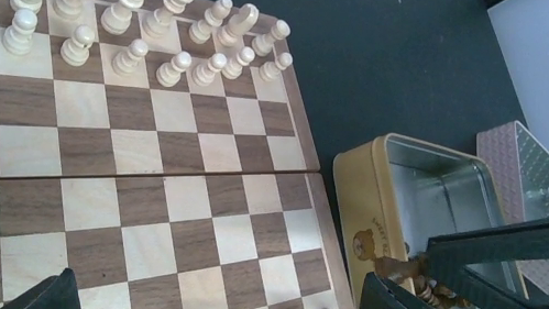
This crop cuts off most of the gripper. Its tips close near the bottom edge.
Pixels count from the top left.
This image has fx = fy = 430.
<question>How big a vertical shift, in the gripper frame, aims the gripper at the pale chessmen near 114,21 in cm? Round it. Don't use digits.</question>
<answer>up three centimetres</answer>
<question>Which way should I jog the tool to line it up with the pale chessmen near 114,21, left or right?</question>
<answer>left</answer>
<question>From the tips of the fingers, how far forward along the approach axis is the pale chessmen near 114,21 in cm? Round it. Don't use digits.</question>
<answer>twenty-one centimetres</answer>
